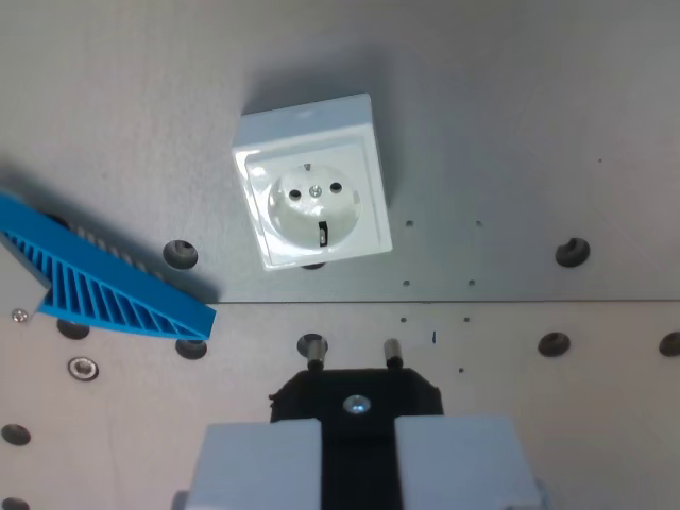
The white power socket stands 53 millimeters high.
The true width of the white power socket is 59 millimeters.
